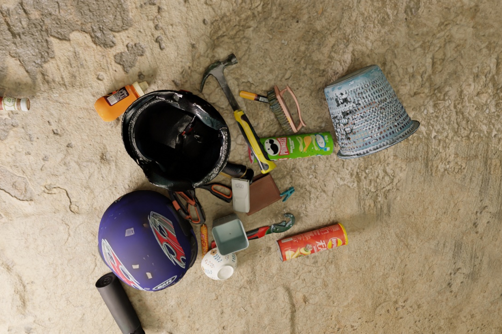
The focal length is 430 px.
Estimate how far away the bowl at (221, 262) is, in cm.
130.5
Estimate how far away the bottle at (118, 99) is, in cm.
110.7
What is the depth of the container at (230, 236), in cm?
124.9
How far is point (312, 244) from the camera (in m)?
1.294
